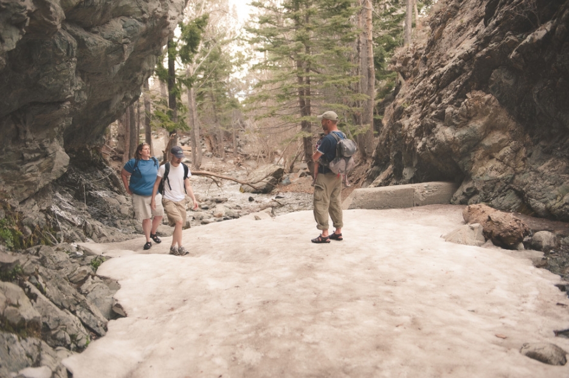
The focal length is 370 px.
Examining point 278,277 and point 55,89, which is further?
point 55,89

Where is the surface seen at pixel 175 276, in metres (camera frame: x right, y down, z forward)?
(-1.48, 1.19, 5.08)

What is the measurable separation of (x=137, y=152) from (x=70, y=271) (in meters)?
2.78

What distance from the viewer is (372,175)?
15.7 metres

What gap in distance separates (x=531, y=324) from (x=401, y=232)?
3733mm

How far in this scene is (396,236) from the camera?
275 inches

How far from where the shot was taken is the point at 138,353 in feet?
10.4

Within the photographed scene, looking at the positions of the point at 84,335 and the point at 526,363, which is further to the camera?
the point at 84,335

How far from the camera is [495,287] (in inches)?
178

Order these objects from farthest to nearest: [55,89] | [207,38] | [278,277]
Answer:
[207,38] > [55,89] > [278,277]

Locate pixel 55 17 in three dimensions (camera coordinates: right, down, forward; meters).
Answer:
(-2.81, -2.09, 4.55)

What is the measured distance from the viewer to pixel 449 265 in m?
5.30

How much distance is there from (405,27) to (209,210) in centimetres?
1227

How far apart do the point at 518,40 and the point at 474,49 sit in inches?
56.5

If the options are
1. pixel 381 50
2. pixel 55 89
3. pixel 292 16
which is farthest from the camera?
pixel 381 50

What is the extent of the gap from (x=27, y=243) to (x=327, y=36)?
62.9 ft

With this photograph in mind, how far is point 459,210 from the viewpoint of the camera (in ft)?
29.3

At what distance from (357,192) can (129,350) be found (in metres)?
8.32

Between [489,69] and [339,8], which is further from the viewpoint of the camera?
[339,8]

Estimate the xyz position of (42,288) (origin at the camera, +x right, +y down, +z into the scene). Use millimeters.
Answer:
(-2308, 947, 3543)

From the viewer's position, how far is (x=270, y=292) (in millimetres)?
4434

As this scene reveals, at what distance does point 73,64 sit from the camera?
5848 millimetres

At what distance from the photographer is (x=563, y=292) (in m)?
4.37
